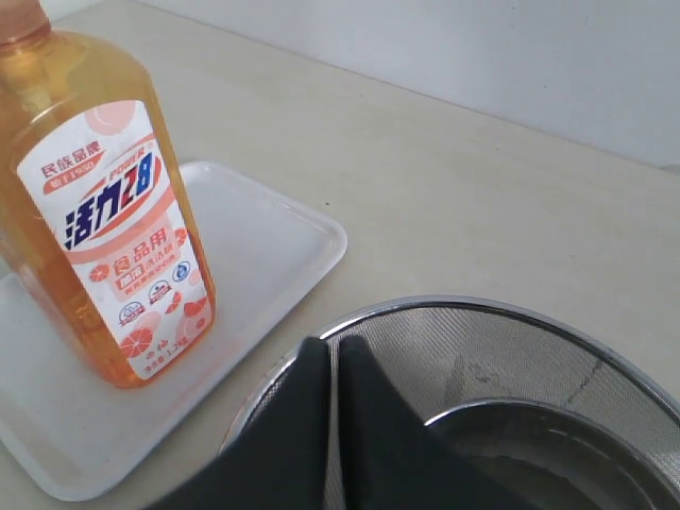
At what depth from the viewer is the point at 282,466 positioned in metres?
0.068

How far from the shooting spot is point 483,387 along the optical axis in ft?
0.977

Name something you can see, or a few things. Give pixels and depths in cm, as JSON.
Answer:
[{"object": "orange soap bottle", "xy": [97, 213], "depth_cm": 24.4}, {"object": "white tray", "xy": [267, 244], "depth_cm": 42.7}, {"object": "steel bowl", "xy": [553, 447], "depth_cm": 25.3}]

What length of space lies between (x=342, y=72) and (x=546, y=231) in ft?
1.098

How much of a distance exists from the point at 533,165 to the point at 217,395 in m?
0.349

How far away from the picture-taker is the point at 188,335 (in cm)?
34.3

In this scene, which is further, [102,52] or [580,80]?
[580,80]

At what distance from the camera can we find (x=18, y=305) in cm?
39.0

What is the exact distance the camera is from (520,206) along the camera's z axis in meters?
0.452

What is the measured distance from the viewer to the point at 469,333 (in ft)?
0.954

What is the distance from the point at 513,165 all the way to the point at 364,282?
0.204 meters

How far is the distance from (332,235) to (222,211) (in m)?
0.103

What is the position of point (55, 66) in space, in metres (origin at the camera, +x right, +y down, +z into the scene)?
(-0.114, -0.068, 0.213)

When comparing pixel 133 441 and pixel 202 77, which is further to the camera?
pixel 202 77

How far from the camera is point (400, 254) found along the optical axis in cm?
41.6

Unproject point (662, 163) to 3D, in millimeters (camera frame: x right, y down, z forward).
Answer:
(295, -65, 480)

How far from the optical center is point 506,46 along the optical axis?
503 mm

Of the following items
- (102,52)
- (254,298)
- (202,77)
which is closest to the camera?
(102,52)
